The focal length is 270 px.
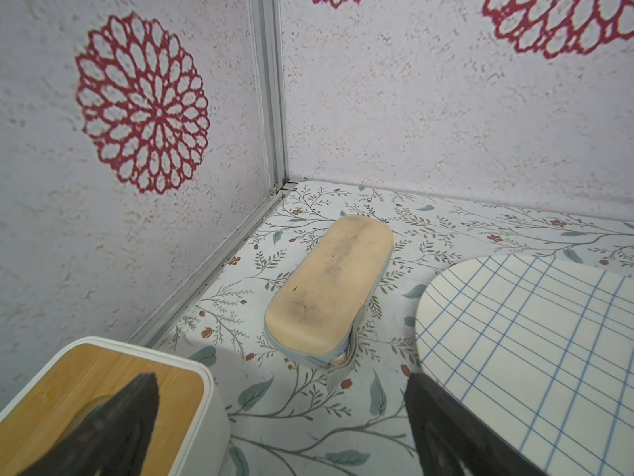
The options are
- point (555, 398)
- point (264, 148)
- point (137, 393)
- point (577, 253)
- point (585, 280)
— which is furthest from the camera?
point (264, 148)

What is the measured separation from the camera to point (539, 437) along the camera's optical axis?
0.630 feet

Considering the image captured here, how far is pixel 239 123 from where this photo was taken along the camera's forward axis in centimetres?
42.8

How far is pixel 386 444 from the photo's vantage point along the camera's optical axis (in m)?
0.187

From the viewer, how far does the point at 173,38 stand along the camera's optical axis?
0.928ft

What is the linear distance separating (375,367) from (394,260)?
0.135 metres

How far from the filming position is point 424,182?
48.5cm

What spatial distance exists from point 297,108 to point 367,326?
386 mm

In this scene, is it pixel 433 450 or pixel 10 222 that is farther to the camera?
pixel 10 222

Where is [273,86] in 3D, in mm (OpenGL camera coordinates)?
(-80, 249, -459)

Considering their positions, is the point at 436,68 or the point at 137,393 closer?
the point at 137,393

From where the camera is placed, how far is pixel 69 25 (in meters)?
0.190

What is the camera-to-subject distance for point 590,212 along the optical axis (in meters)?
0.430

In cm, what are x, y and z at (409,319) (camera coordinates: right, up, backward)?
(8.5, -7.2, -26.6)

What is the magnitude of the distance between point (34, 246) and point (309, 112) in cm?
42.5

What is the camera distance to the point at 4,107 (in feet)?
0.533

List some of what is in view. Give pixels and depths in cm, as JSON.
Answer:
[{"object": "grid-lined plate", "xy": [541, 350], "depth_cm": 24.1}, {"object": "wooden-lidded box", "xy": [89, 391], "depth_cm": 14.7}]

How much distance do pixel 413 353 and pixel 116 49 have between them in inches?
14.77
